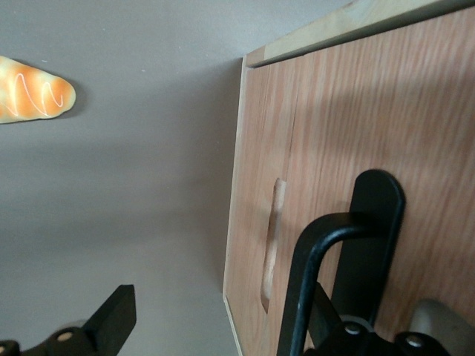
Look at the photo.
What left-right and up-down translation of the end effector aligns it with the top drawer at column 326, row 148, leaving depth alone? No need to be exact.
right by 0.06m / up by 0.07m
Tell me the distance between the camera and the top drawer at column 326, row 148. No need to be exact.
0.17m
